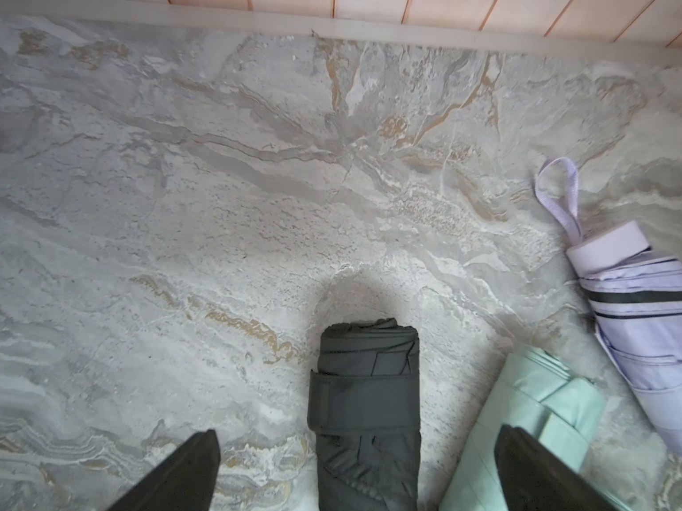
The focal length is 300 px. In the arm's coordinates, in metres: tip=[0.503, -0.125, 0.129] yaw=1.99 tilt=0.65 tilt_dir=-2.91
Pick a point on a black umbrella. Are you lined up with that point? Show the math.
Black umbrella: at (365, 413)
Spot straight below the gripper: (338, 387)
Gap right in the image ≈ 0.017 m
Gap up in the image ≈ -0.014 m
Image right, in the arm's axes = (cos(yaw), sin(yaw)) = (cos(1.99), sin(1.99)) = (-0.407, 0.913)
Image up, in the arm's axes = (-sin(yaw), cos(yaw)) = (-0.913, -0.407)
Move = gap right · image right + gap up · image up = 0.017 · (-0.407, 0.913) + (-0.014) · (-0.913, -0.407) = (0.006, 0.021) m
New position = tip + move = (0.503, -0.125) + (0.006, 0.021) = (0.509, -0.104) m
Distance to move = √(0.006² + 0.021²) = 0.022 m
Lined up (within 0.02 m)? 0.022 ≥ 0.02, so no
